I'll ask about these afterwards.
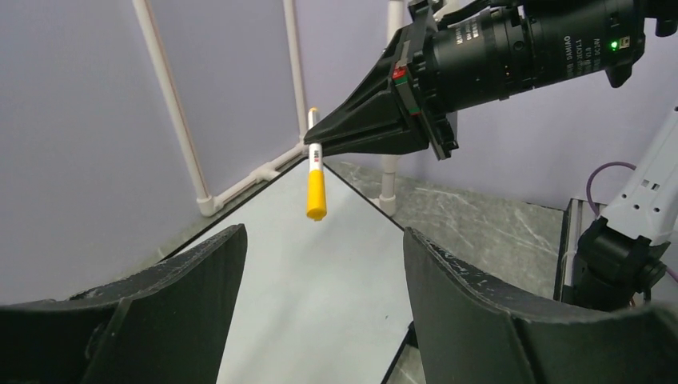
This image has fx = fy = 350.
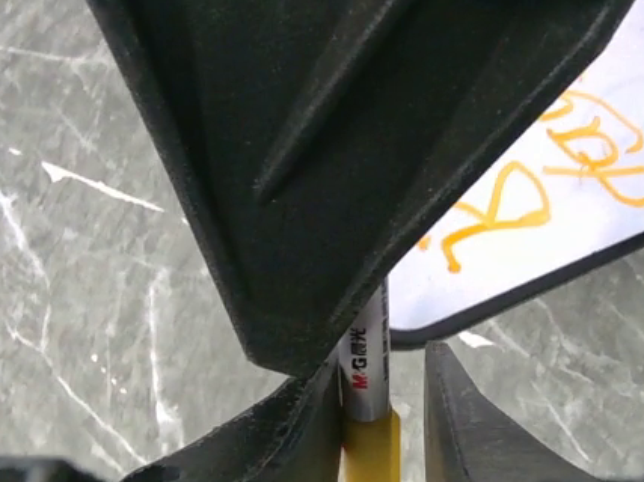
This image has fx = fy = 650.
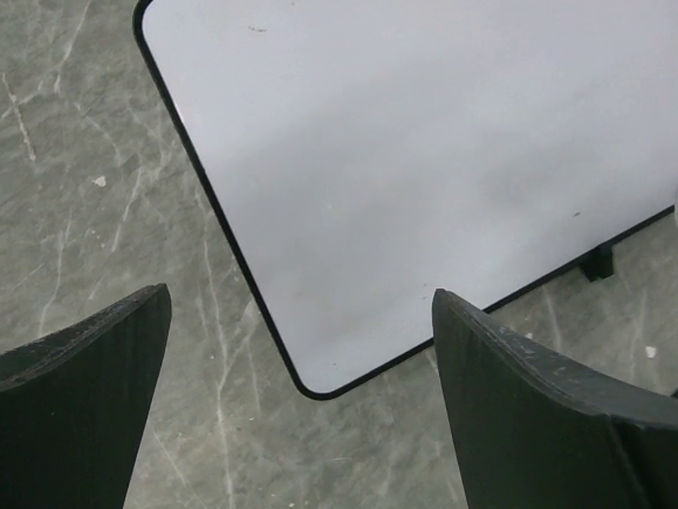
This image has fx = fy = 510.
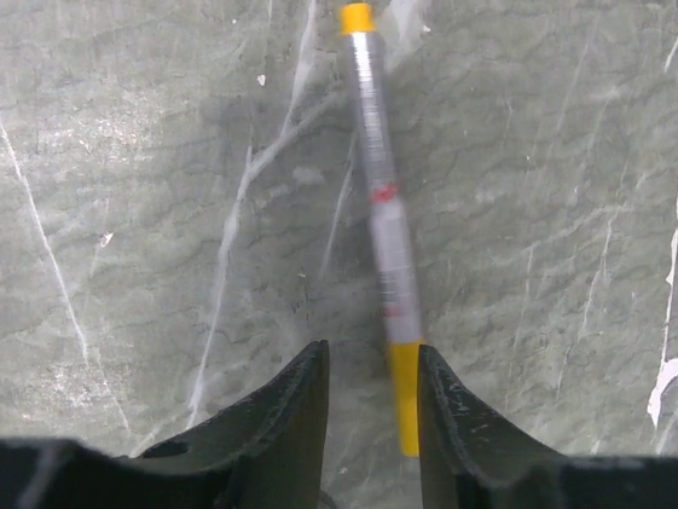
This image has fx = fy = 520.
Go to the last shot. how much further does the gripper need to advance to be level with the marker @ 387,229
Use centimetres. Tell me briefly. 3.9 cm from the fingertips.
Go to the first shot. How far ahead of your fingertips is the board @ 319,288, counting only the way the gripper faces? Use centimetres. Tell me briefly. 11.2 cm in the pointing direction.
